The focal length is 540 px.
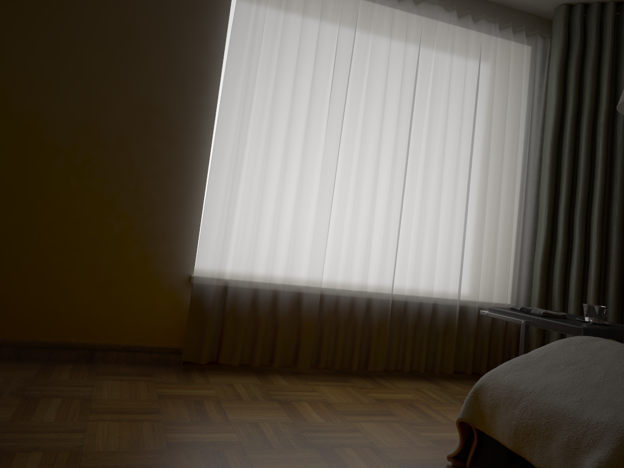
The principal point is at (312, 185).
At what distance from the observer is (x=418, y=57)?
3.31m

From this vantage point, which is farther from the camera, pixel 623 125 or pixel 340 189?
pixel 623 125

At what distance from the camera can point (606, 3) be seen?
346 centimetres

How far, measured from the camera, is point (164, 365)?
9.24 feet

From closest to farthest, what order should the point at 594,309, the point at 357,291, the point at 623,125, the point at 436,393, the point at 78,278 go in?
the point at 594,309
the point at 78,278
the point at 436,393
the point at 357,291
the point at 623,125

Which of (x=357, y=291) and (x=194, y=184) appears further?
(x=357, y=291)

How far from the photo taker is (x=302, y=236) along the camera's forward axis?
3.03 metres

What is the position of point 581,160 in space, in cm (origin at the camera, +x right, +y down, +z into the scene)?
(170, -16, 340)

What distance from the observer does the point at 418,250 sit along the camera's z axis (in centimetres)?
323

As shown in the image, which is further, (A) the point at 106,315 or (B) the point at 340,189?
(B) the point at 340,189

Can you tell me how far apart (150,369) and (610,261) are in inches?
107

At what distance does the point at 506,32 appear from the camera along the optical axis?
357 cm

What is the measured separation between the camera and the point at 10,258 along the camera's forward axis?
8.57 feet

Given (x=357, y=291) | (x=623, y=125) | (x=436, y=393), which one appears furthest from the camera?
(x=623, y=125)

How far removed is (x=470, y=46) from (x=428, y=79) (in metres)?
0.41

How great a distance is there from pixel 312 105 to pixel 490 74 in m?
1.27

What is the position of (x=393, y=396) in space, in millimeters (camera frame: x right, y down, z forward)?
(416, 1079, 2755)

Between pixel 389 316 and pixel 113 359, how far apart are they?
4.99 feet

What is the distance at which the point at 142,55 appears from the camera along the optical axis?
113 inches

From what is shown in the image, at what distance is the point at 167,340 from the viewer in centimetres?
283

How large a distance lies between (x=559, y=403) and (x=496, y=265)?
1.93m

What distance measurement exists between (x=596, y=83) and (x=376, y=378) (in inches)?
91.2

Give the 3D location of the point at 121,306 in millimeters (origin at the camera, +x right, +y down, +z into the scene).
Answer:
(-979, 623, 2766)
